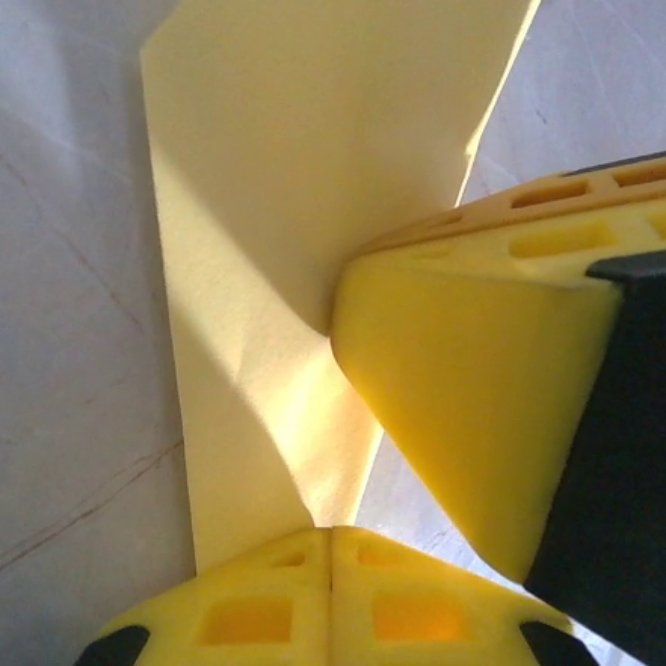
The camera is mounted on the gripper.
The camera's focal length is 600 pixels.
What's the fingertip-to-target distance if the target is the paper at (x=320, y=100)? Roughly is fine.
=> Straight-line range from the fingertips to the paper at (x=320, y=100): 7 cm.
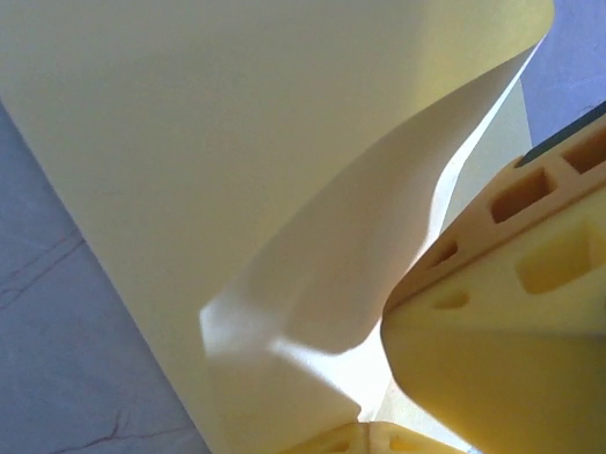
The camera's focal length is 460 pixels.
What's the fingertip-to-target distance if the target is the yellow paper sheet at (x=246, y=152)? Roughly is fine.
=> Straight-line range from the fingertips to the yellow paper sheet at (x=246, y=152): 6 cm.
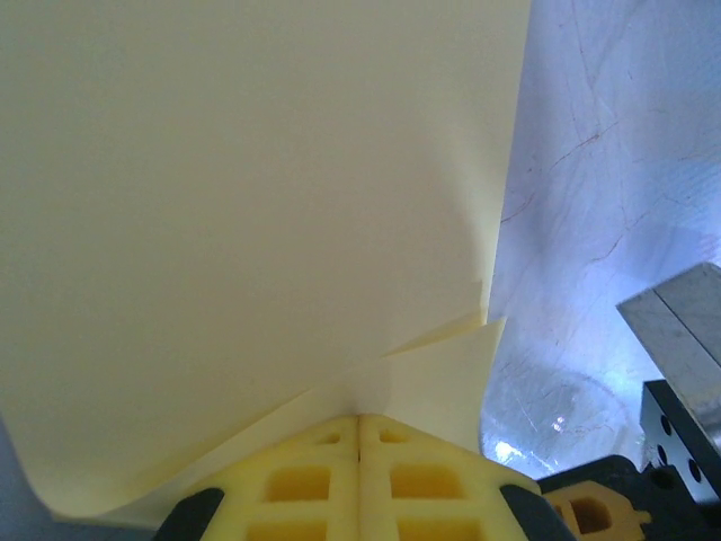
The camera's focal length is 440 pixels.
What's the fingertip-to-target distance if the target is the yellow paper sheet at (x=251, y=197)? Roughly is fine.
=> Straight-line range from the fingertips to the yellow paper sheet at (x=251, y=197): 6 cm.
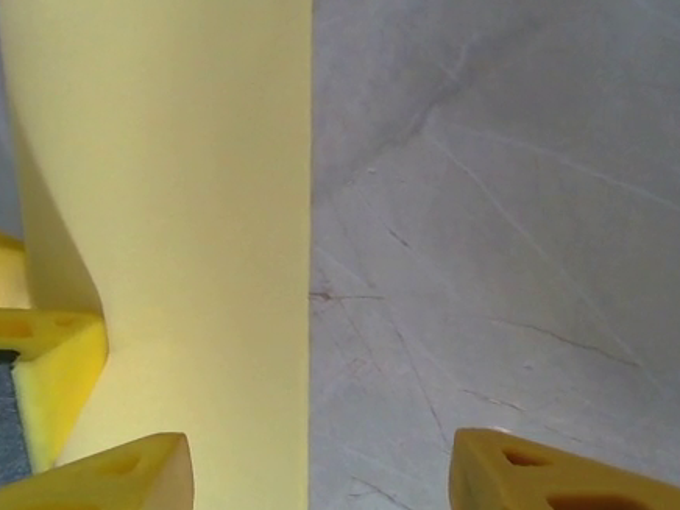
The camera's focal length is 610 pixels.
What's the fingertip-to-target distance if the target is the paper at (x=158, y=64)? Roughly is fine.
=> Straight-line range from the fingertips to the paper at (x=158, y=64): 10 cm.
